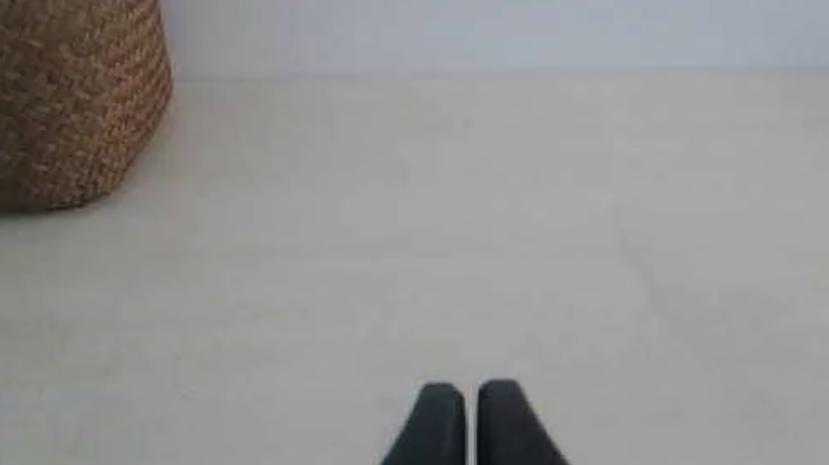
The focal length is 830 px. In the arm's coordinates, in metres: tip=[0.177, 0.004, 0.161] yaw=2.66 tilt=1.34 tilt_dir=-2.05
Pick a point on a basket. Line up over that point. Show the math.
Basket: pixel (39, 34)
Where the gripper would land: below the image
Offset right in the image ≈ -0.227 m
Offset up in the image ≈ 0.344 m
Image right, in the arm's axes = (cos(yaw), sin(yaw)) = (cos(2.66), sin(2.66)) = (-0.886, 0.463)
Image up, in the arm's axes = (-sin(yaw), cos(yaw)) = (-0.463, -0.886)
Move = offset right × image right + offset up × image up = -0.227 × (-0.886, 0.463) + 0.344 × (-0.463, -0.886) = (0.042, -0.410) m
New position = tip + move = (0.177, 0.004) + (0.042, -0.410) = (0.219, -0.406) m
Length of the move = √(0.042² + (-0.410)²) = 0.412 m
Lined up to begin with (within 0.02 m)? 0.412 ≥ 0.02, so no
